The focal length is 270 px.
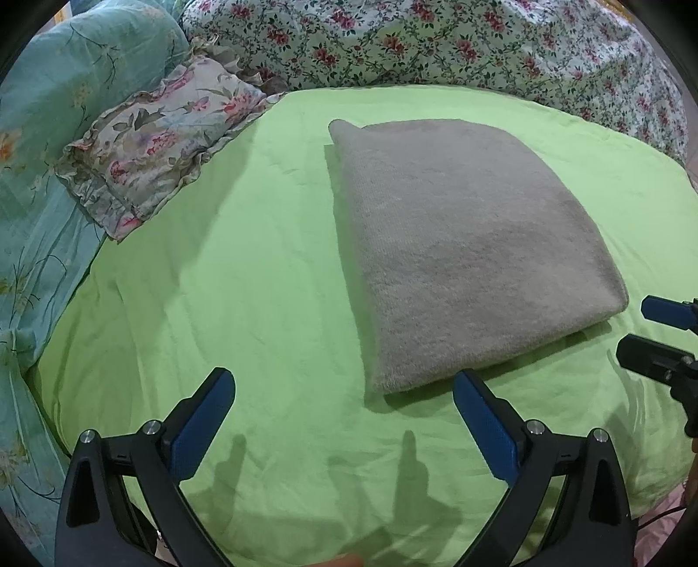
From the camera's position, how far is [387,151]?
0.236 meters

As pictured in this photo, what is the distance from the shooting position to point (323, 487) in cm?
13.2

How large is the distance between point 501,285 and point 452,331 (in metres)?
0.047

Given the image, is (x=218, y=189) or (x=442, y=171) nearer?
(x=442, y=171)

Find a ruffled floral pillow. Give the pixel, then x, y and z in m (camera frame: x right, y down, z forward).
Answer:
[165, 144], at (-0.286, -0.229, 0.308)

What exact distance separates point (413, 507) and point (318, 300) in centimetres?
16.2

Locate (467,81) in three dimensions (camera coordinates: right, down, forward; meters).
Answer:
(0.252, -0.437, 0.397)

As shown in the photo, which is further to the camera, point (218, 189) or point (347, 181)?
point (218, 189)

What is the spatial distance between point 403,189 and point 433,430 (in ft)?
0.577

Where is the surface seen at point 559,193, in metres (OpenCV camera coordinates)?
(0.202, -0.091, 0.185)

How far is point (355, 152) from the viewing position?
243mm

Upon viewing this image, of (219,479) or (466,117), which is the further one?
(466,117)

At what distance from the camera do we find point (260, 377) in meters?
0.178

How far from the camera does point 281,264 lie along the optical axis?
0.233m

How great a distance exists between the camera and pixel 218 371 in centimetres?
10.2

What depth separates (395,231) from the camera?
178 millimetres

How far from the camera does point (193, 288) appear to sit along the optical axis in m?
0.235

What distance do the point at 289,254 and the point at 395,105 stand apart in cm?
33.4
